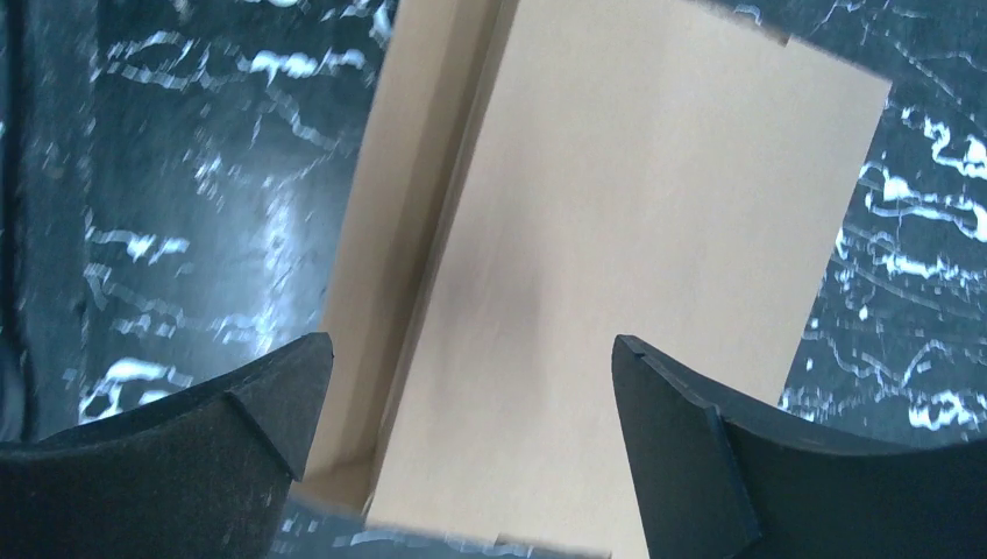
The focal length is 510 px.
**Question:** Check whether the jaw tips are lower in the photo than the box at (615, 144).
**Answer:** Yes.

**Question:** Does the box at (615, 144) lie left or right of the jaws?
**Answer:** Right, no doubt.

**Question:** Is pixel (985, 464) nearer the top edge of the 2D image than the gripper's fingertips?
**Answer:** No.

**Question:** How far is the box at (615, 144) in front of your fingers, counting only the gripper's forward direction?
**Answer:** Close to 0.100 m.

